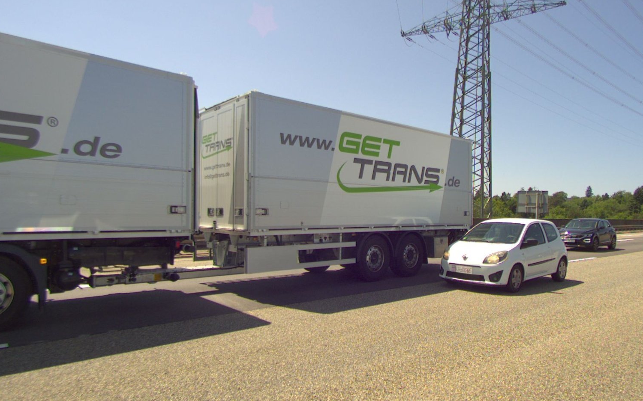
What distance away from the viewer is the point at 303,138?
836 cm

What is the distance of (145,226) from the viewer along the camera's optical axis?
21.2 ft

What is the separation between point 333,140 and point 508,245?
413 centimetres

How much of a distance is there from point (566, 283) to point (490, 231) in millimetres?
2023

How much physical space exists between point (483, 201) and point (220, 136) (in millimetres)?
65023

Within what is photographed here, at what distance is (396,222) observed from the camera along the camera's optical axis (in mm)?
10101

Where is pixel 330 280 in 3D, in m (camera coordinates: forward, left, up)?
(9.70, -0.22, -1.76)

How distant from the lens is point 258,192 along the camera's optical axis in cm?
764

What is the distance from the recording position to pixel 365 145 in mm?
9447

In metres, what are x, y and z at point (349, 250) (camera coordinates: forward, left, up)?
(9.48, -0.62, -1.07)

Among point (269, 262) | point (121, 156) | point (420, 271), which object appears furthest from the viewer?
point (420, 271)

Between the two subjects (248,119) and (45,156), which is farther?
(248,119)

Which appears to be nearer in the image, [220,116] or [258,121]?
[258,121]

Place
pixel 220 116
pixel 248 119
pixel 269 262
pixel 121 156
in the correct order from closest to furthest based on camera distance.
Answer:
pixel 121 156
pixel 248 119
pixel 220 116
pixel 269 262

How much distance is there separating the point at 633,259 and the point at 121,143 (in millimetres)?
17152

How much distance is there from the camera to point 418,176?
10676mm

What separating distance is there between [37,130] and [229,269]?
4.07m

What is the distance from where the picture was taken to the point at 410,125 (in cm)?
1038

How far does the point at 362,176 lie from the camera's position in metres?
9.35

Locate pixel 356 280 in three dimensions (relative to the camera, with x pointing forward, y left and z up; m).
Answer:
(9.50, -0.78, -1.74)

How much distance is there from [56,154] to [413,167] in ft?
24.6

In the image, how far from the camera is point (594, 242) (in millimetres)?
19092
